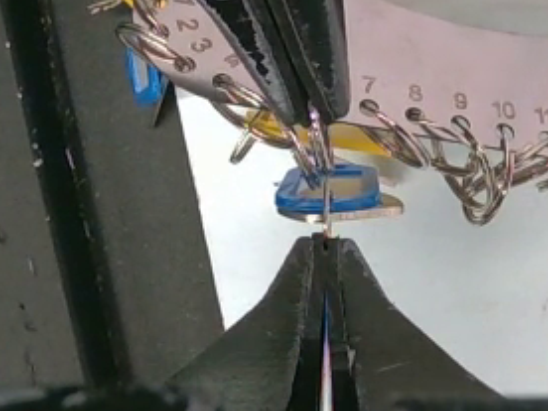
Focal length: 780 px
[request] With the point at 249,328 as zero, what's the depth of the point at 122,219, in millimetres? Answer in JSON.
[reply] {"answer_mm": 141}
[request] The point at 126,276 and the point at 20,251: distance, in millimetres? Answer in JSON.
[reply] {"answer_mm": 31}
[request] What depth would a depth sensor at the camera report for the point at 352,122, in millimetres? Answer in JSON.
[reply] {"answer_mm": 165}
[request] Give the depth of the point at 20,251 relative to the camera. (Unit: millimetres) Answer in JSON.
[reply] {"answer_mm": 232}
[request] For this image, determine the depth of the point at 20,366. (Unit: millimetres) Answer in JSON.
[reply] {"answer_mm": 238}
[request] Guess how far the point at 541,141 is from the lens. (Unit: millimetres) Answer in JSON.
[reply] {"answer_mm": 167}
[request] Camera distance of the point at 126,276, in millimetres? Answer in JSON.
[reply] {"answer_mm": 242}
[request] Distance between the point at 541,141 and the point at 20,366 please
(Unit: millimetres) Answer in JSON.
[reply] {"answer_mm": 163}
